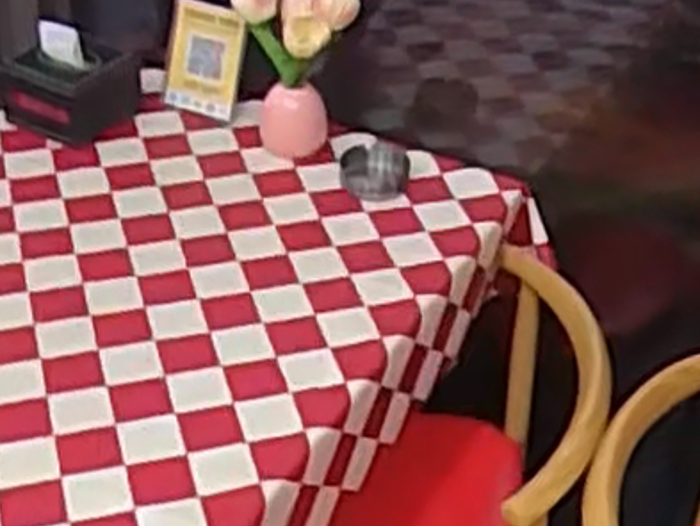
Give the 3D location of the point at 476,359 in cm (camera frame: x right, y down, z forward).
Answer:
(15.9, 12.1, 163.9)

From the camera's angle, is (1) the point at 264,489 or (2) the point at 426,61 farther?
(2) the point at 426,61

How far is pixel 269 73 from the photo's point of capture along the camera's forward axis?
4.651 ft

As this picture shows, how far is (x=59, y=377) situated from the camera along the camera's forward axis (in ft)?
3.897

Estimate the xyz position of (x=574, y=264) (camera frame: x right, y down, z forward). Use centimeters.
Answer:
(28.1, 0.2, 162.5)

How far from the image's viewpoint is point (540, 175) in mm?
1542

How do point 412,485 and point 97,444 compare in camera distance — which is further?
point 412,485

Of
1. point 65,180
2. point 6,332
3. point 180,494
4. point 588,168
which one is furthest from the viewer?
point 588,168

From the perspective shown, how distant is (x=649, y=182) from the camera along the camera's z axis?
1.577 meters

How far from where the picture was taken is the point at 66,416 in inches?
45.14

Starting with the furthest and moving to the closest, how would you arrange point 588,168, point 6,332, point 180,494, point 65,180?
point 588,168
point 65,180
point 6,332
point 180,494

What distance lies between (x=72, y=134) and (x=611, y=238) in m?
0.649

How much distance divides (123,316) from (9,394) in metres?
0.131

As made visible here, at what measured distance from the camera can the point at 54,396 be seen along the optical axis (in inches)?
45.79

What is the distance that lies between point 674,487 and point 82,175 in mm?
986

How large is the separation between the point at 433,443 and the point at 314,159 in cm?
43.1

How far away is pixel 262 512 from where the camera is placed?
1087 millimetres

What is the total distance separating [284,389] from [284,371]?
0.022 m

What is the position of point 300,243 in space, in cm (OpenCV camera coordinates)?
(-5.0, -2.0, 134.8)

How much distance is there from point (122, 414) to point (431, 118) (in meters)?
0.601

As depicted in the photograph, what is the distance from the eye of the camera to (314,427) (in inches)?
45.45

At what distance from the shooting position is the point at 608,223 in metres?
1.582

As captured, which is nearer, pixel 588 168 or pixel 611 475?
pixel 611 475
